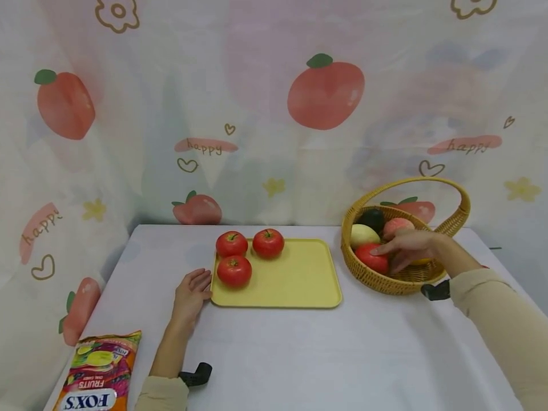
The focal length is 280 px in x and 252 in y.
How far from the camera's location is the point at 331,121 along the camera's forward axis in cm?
62.3

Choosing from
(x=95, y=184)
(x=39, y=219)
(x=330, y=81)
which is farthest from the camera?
(x=95, y=184)

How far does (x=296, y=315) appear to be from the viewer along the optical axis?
0.625 metres

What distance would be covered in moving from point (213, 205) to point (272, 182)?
210mm

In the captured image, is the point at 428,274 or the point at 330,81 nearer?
the point at 330,81

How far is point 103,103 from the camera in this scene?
0.571 m

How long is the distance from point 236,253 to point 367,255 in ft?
1.029

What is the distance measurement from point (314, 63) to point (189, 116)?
0.281m

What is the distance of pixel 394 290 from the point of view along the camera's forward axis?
2.170 feet

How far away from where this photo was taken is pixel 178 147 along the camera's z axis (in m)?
0.662

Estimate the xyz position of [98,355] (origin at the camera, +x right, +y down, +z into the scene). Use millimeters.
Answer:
(-341, 326, 498)

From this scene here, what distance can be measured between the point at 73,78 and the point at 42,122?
139 millimetres

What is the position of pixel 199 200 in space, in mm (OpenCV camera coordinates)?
(-221, -18, 797)

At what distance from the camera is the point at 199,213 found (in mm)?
817

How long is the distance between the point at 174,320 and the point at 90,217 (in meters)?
0.355

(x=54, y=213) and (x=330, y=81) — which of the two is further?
(x=330, y=81)

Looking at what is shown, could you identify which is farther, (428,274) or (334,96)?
(428,274)

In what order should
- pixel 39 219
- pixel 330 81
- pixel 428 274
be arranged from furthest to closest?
pixel 428 274 → pixel 330 81 → pixel 39 219

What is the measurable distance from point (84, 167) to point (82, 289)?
1.025ft

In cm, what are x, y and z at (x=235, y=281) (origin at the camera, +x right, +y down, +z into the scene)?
(-8.7, 19.2, 61.7)

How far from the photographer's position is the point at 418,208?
32.05 inches

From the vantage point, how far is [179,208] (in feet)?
2.613

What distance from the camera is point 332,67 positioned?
1.790 feet
